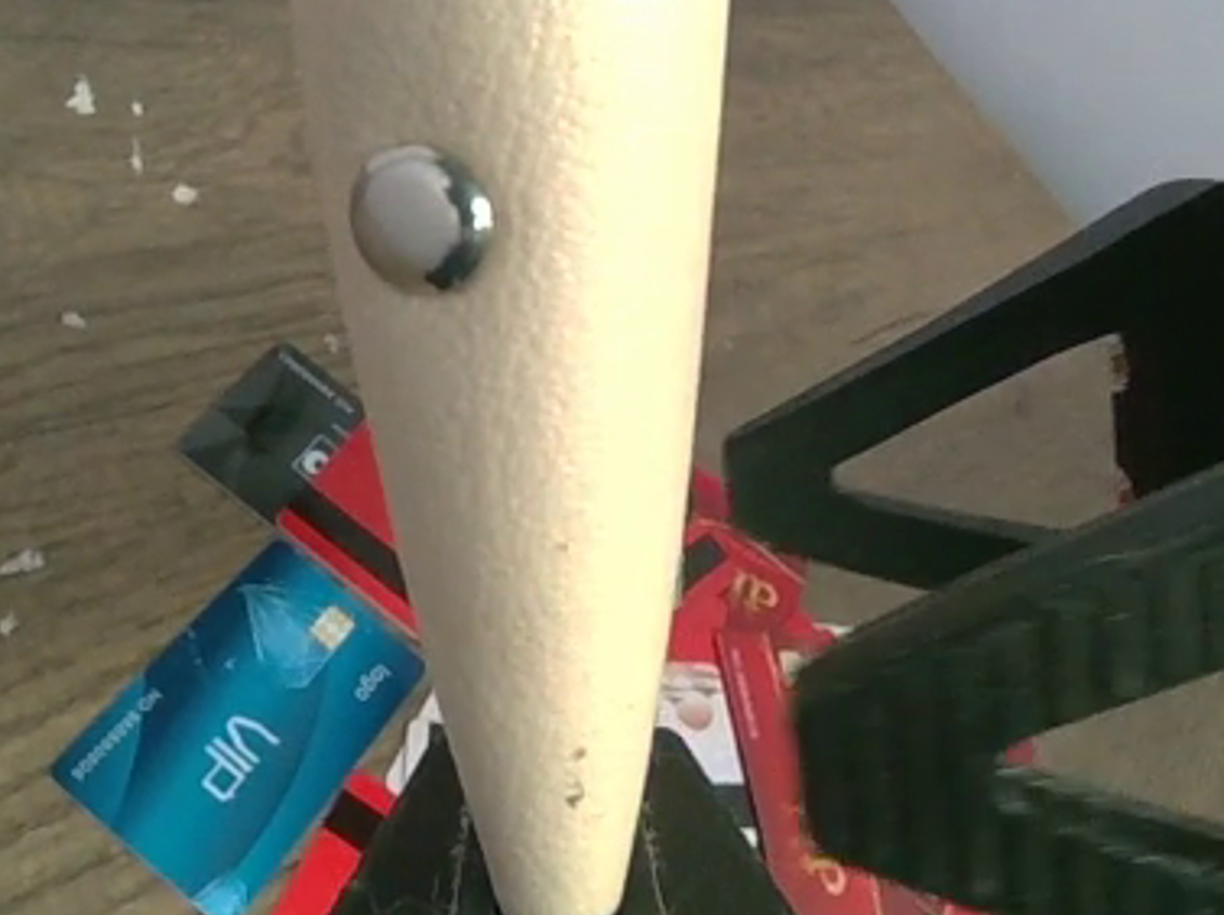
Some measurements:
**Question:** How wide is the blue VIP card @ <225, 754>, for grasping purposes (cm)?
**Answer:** That'd be about 5.4 cm.

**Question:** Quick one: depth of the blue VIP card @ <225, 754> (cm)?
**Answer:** That's 29.9 cm.

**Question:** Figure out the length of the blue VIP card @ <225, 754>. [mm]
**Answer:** Maybe 84 mm.

